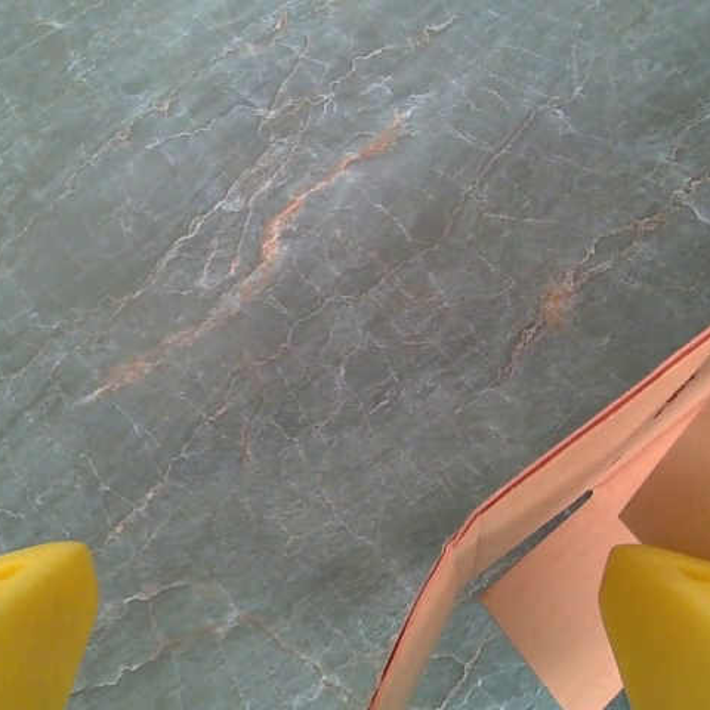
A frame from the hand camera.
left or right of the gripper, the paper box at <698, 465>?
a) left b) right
b) right
